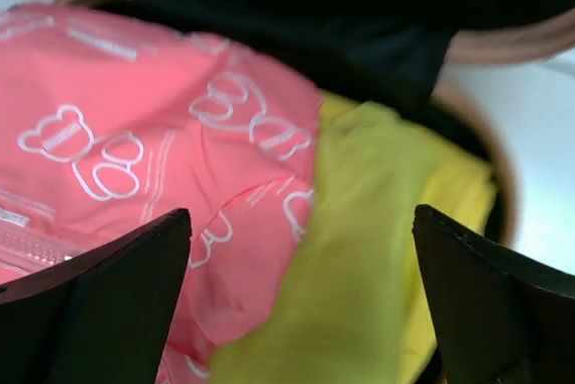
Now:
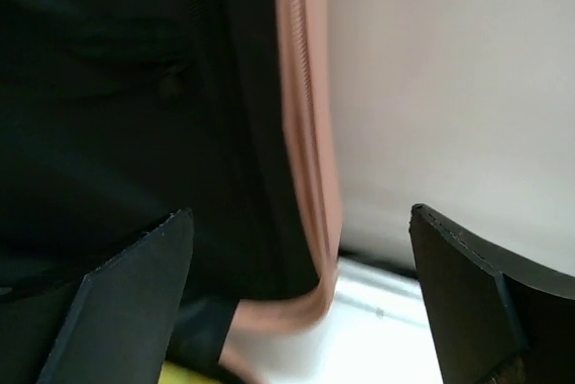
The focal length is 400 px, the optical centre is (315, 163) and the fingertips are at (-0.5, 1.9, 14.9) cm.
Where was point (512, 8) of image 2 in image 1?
out of view
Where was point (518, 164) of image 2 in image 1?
out of view
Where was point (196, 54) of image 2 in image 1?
out of view
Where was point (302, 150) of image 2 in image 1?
out of view
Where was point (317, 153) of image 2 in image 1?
out of view
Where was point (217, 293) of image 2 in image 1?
[429, 23]
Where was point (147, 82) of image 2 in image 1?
out of view
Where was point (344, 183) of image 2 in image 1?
out of view
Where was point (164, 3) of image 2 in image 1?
out of view
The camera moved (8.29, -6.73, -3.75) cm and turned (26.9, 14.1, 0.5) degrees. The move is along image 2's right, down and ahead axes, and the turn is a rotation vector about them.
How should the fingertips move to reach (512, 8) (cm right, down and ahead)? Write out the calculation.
In image 1: out of view, so can't triangulate
Depth ~ 19.9 cm
Right of the camera = (x - centre x) * depth / focal length = (512 - 315) * 19.9 / 400 = 9.8 cm
Down from the camera = (y - centre y) * depth / focal length = (8 - 163) * 19.9 / 400 = -7.7 cm
Offset = (right, down, depth) - fingertips = (9.8, -7.7, 19.9) - (-0.5, 1.9, 14.9) = (10.3, -9.6, 5.0) cm
Between the fingers? no
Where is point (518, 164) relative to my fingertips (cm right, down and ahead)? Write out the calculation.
In image 1: out of view, so can't triangulate
Depth ~ 28.2 cm
Right of the camera = (x - centre x) * depth / focal length = (518 - 315) * 28.2 / 400 = 14.3 cm
Down from the camera = (y - centre y) * depth / focal length = (164 - 163) * 28.2 / 400 = 0.1 cm
Offset = (right, down, depth) - fingertips = (14.3, 0.1, 28.2) - (-0.5, 1.9, 14.9) = (14.8, -1.8, 13.3) cm
Between the fingers? no
